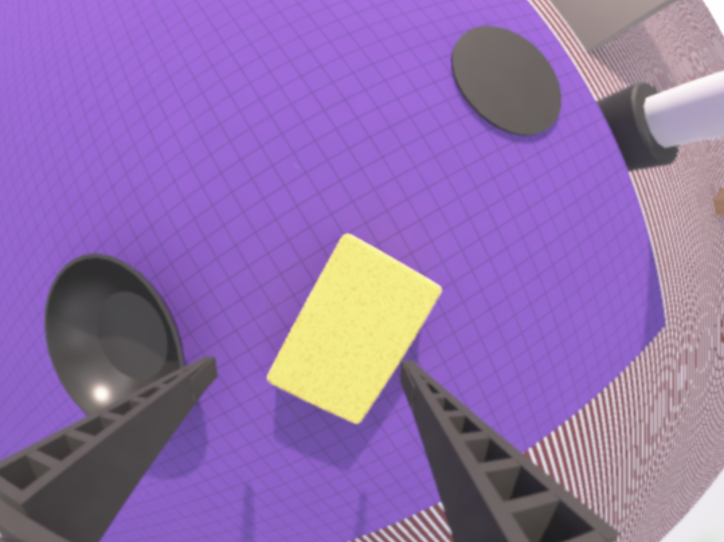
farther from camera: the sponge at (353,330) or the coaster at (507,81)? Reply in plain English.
I think the coaster.
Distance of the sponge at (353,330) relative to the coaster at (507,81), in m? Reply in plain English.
Best guess: 0.221 m.
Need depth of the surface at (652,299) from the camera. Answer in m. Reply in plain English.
Around 0.247 m.
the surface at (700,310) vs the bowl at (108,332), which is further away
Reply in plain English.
It's the surface at (700,310).
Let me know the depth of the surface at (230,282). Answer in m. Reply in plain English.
Roughly 0.213 m from the viewpoint.
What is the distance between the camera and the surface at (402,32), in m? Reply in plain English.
I'd estimate 0.205 m.
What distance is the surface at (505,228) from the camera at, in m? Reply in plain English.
0.225 m.
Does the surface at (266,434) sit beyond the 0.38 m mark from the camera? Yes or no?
No
